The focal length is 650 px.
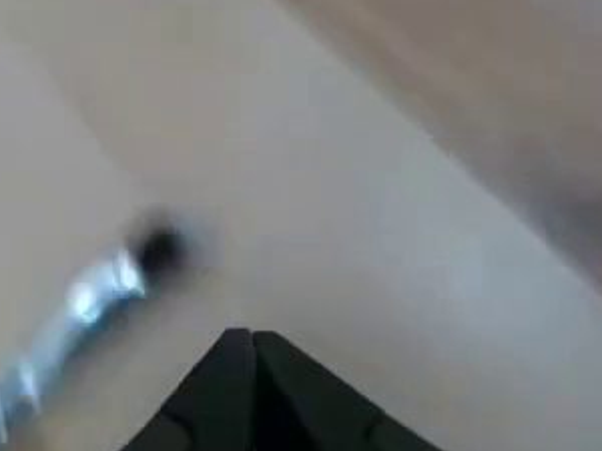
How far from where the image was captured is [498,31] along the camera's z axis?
4.76 inches

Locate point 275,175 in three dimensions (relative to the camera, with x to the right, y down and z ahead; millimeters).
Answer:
(-5, -9, 117)

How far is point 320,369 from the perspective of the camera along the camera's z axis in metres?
0.090

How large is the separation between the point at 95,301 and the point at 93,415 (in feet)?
0.066

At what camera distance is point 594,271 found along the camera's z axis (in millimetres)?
111

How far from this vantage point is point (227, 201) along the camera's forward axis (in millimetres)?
117

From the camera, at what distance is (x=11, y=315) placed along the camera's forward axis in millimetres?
114

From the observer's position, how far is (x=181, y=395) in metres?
0.077

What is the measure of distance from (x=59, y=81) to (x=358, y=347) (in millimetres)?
76

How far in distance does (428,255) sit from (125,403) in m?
0.057

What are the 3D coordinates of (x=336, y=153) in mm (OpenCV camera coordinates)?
(6, -13, 118)

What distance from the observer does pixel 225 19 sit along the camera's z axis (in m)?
0.124

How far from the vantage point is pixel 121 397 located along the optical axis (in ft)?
0.360

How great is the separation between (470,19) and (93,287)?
3.22 inches

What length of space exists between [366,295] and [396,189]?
0.062ft

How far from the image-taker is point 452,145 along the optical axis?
0.117 metres

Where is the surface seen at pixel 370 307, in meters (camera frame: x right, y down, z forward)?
(0.011, 0.014, 0.111)

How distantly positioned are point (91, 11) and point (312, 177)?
56 mm
